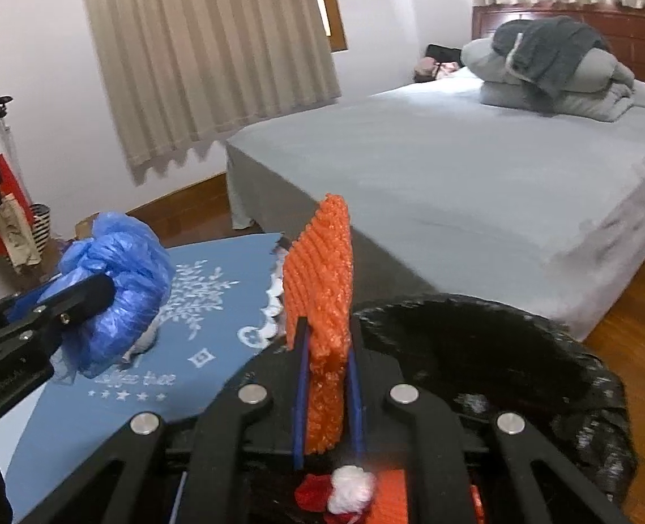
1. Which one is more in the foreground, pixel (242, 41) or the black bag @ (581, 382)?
black bag @ (581, 382)
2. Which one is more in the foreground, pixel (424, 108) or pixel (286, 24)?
pixel (424, 108)
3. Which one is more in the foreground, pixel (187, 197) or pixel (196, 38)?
pixel (196, 38)
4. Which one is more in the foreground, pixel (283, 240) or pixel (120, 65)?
pixel (283, 240)
